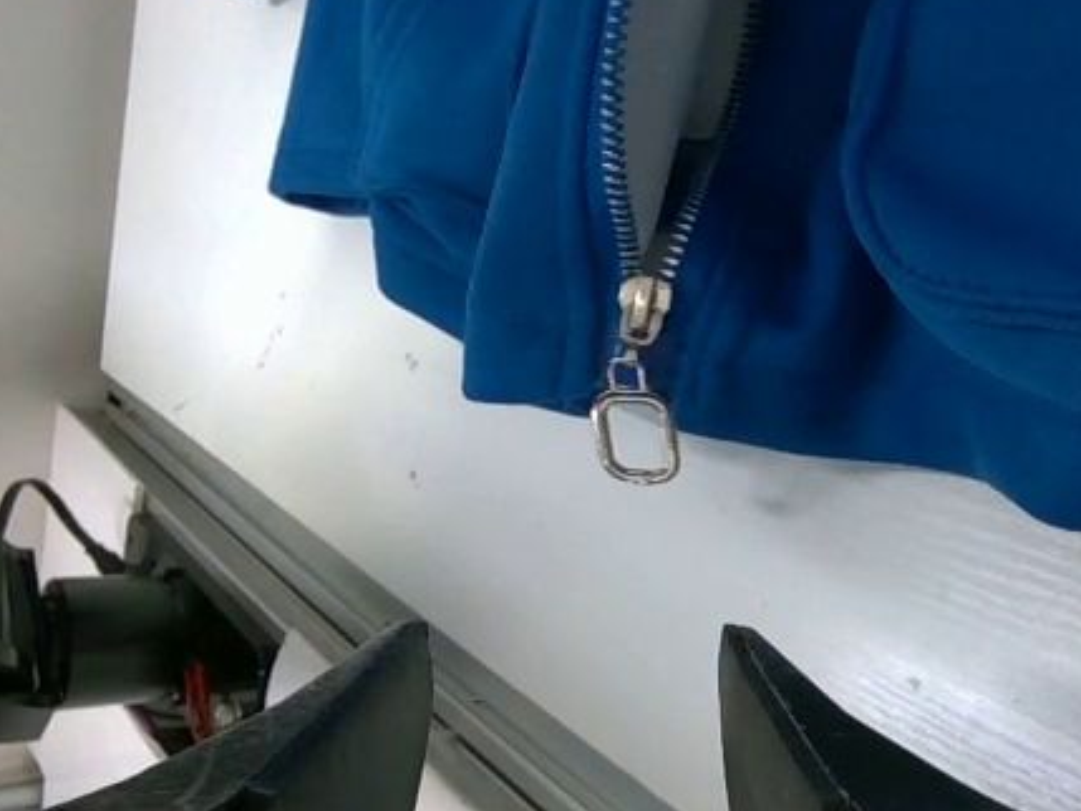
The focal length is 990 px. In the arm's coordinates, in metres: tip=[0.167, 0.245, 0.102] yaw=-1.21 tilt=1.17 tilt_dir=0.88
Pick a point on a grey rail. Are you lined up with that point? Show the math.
Grey rail: pixel (540, 784)
Where the gripper would land if it went straight down: (905, 631)
Offset right in the image ≈ -0.125 m
Offset up in the image ≈ -0.051 m
Image right, in the arm's axes = (cos(yaw), sin(yaw)) = (cos(-1.21), sin(-1.21)) = (0.353, -0.936)
Image up, in the arm's axes = (-sin(yaw), cos(yaw)) = (0.936, 0.353)
Move = offset right × image right + offset up × image up = -0.125 × (0.353, -0.936) + (-0.051) × (0.936, 0.353) = (-0.092, 0.099) m
New position = tip + move = (0.167, 0.245) + (-0.092, 0.099) = (0.075, 0.344) m
Length of the move = √((-0.092)² + 0.099²) = 0.135 m
Lined up (within 0.02 m)? 0.135 ≥ 0.02, so no
